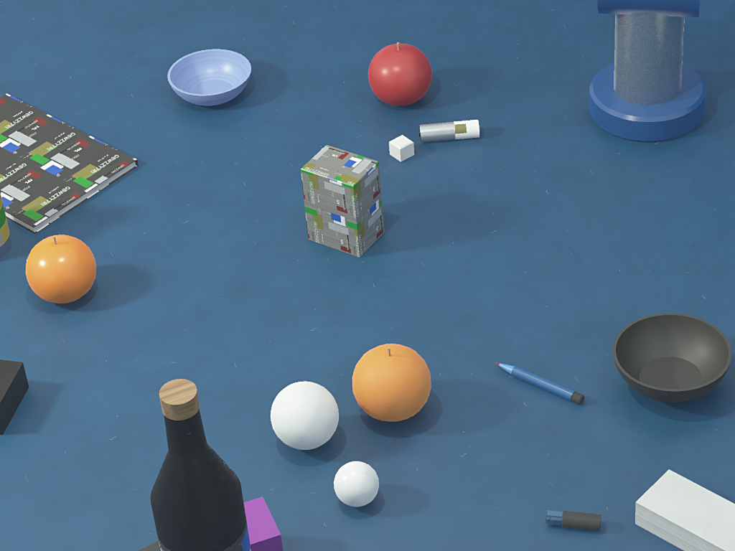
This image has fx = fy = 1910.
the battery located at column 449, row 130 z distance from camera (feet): 7.4
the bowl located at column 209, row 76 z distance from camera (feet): 7.9
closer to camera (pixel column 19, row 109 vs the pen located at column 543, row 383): pen located at column 543, row 383
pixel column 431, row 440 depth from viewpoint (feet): 6.2
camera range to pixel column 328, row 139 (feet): 7.5
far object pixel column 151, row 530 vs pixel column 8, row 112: pixel column 8, row 112
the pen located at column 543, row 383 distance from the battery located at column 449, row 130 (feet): 1.5
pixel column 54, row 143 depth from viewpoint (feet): 7.6
